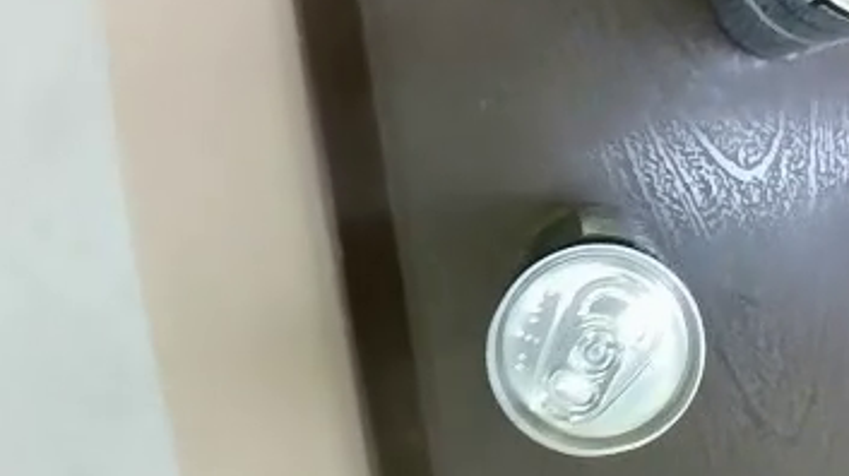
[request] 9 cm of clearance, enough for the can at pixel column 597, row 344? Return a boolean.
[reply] true
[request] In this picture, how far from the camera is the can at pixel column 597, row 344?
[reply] roughly 20 cm
